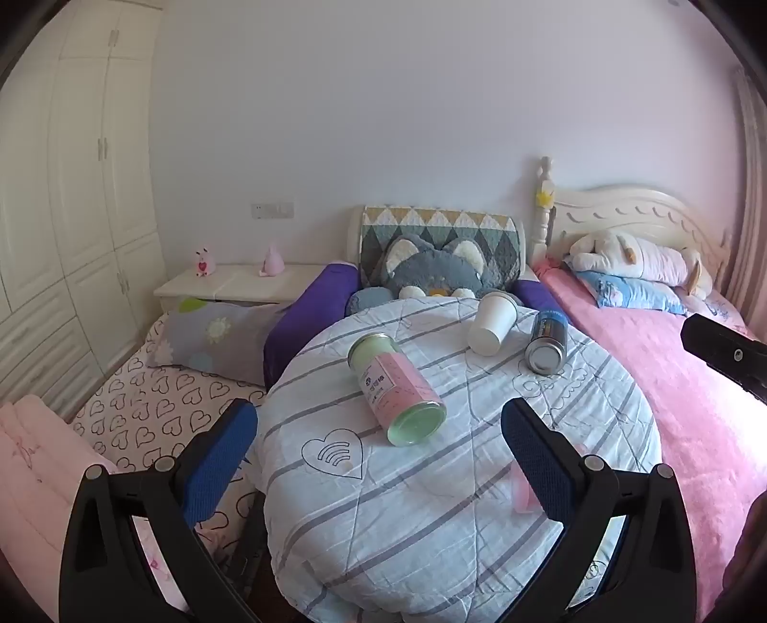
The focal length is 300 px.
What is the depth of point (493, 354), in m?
0.428
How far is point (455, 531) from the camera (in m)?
0.203
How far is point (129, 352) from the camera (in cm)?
138.8
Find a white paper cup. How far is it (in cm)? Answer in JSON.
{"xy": [496, 314], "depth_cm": 44.0}
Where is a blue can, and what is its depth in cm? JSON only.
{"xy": [547, 349], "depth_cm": 36.9}
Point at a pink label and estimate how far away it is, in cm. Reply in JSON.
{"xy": [392, 386], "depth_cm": 29.4}
